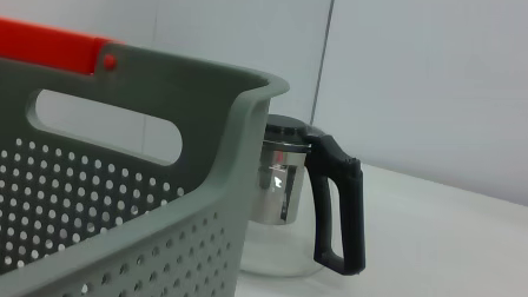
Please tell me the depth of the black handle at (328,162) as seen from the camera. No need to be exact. 0.56 metres
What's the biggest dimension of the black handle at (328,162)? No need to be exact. 0.11 metres
